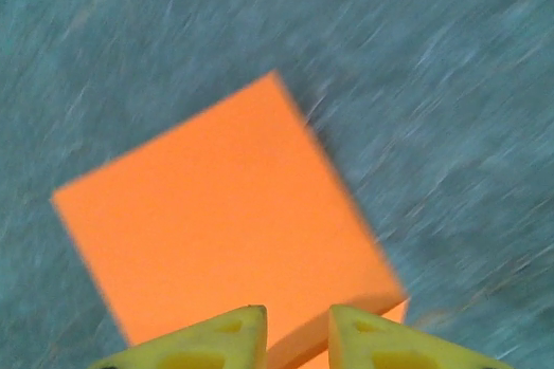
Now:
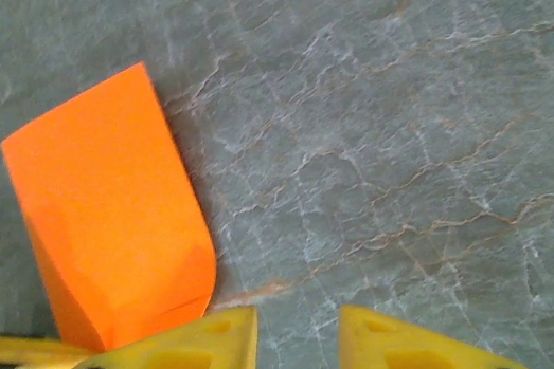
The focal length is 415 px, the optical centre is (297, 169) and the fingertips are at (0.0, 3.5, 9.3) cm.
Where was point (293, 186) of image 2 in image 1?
[434, 203]
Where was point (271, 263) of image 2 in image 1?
[423, 292]
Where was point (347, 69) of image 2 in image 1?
[473, 71]
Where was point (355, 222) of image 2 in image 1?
[516, 234]
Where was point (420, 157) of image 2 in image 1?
out of view
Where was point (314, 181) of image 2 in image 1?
[457, 195]
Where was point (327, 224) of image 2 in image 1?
[482, 242]
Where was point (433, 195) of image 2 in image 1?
out of view
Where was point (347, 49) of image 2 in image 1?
[470, 49]
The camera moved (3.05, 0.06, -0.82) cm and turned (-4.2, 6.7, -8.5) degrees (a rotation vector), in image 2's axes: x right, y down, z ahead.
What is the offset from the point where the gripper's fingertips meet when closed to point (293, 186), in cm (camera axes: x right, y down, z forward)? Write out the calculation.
Same point in image 1: (434, 203)
Lens distortion: small
With the camera's turn undone = (434, 203) rotated by (4.2, -6.7, 8.5) degrees = (378, 188)
Disparity in x = 378 − 293 = 85 px
Pixels from centre = 378 − 297 = 81 px
Depth = (focal length × move right − pixels from centre × move ahead) ÷ disparity = (415 × 3.05 − 81 × (-0.82)) ÷ 85 = (1265.75 − (-66.42)) ÷ 85 = 1332.17 ÷ 85 = 15.7 cm
Right of the camera = (x − centre x) × depth ÷ focal length = (293 − 297) × 15.7 ÷ 415 = -0.2 cm
Down from the camera = (y − centre y) × depth ÷ focal length = (186 − 169) × 15.7 ÷ 415 = 0.6 cm
Offset = (right, down, depth) − fingertips = (-0.2, 0.6, 15.7) − (0.0, 3.5, 9.3) = (-0.2, -2.9, 6.4) cm
Between the fingers? no
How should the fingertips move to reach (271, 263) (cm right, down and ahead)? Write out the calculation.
Same point in image 1: (423, 292)
Lens distortion: small
With the camera's turn undone = (423, 292) rotated by (4.2, -6.7, 8.5) degrees = (354, 270)
Disparity in x = 354 − 271 = 83 px
Pixels from centre = 354 − 297 = 57 px
Depth = (focal length × move right − pixels from centre × move ahead) ÷ disparity = (415 × 3.05 − 57 × (-0.82)) ÷ 83 = (1265.75 − (-46.74)) ÷ 83 = 1312.49 ÷ 83 = 15.8 cm
Right of the camera = (x − centre x) × depth ÷ focal length = (271 − 297) × 15.8 ÷ 415 = -1.0 cm
Down from the camera = (y − centre y) × depth ÷ focal length = (263 − 169) × 15.8 ÷ 415 = 3.6 cm
Offset = (right, down, depth) − fingertips = (-1.0, 3.6, 15.8) − (0.0, 3.5, 9.3) = (-1.0, 0.1, 6.5) cm
Between the fingers? no
